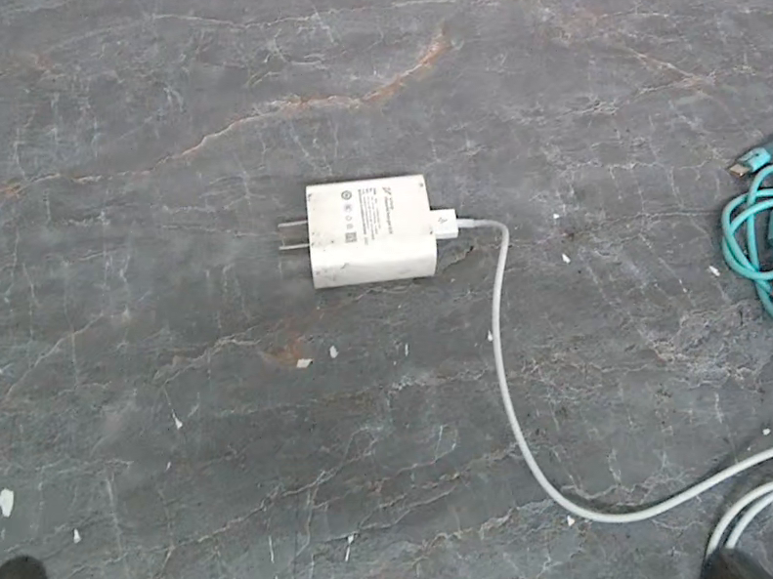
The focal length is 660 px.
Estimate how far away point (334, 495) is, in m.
0.27
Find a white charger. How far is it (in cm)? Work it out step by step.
Location: (371, 226)
Edges: (280, 240), (454, 221)
Apparent size = √((454 - 280)² + (240 - 221)²) = 175 px
True size ≈ 8.9 cm
Distance from the camera = focal length × true size / apparent size = 660 × 8.9 / 175 = 33.6 cm
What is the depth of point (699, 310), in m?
0.31
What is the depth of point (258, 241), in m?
0.33
